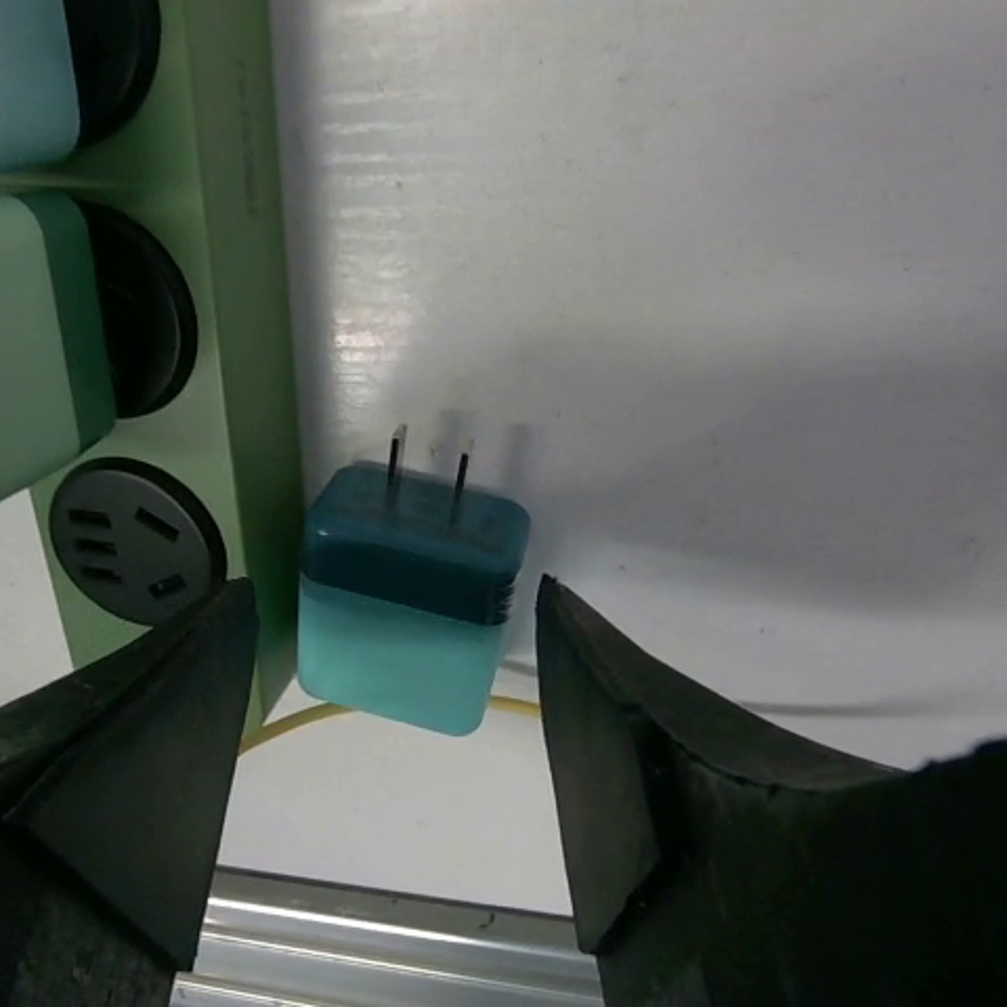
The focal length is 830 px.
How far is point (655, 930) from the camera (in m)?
0.073
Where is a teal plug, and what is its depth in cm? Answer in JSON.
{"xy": [412, 556], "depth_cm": 15.3}
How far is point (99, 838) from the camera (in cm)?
8.1
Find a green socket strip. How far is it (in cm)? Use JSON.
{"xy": [191, 168], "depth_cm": 12.4}
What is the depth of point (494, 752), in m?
0.201
